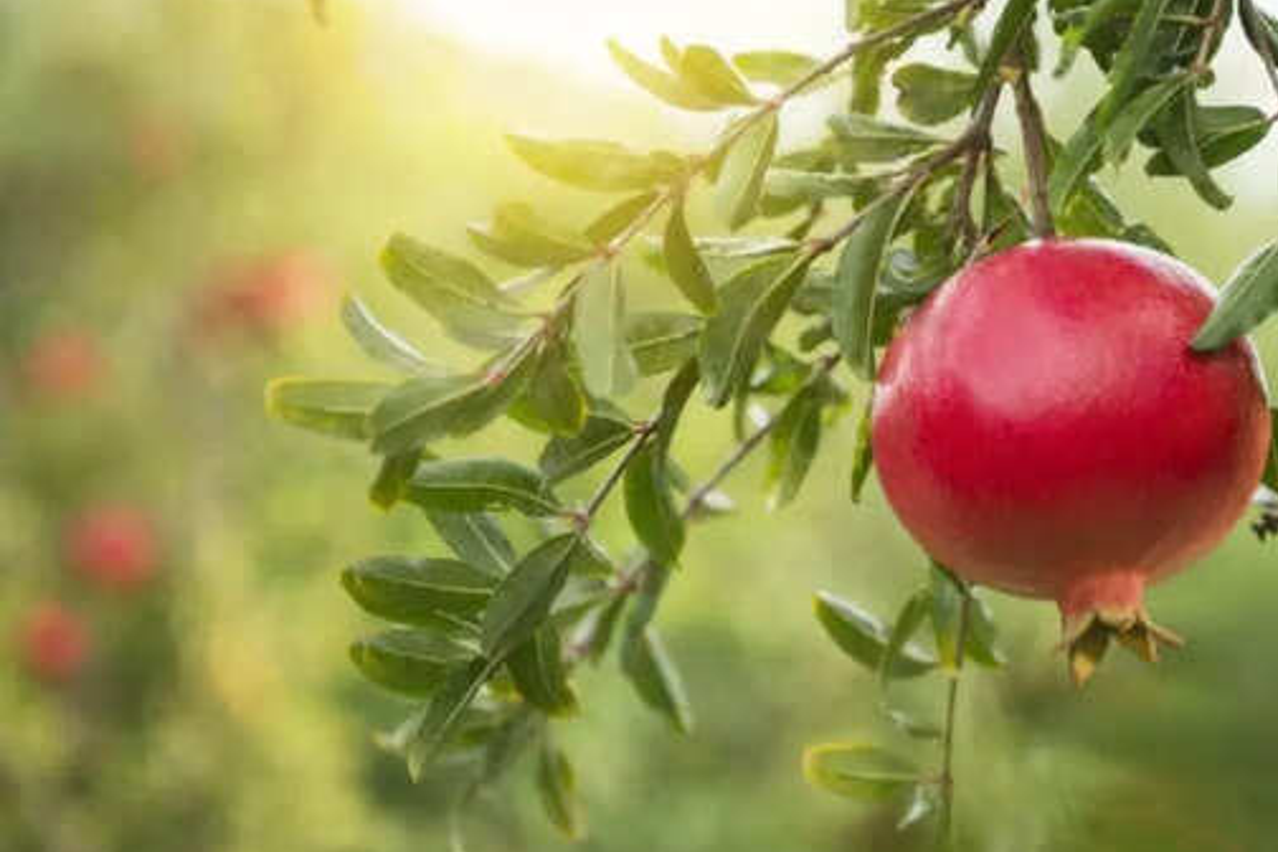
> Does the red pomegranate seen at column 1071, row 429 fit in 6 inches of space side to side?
yes
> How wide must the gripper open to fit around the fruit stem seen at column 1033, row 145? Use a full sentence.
To fit around the fruit stem seen at column 1033, row 145, the fingers should spread 0.2 inches.
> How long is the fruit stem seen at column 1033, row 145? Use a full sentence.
The estimated length of the fruit stem seen at column 1033, row 145 is 1.8 inches.
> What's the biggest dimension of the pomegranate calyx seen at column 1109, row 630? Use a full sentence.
Measured along its longest side, the pomegranate calyx seen at column 1109, row 630 is about 1.1 inches.
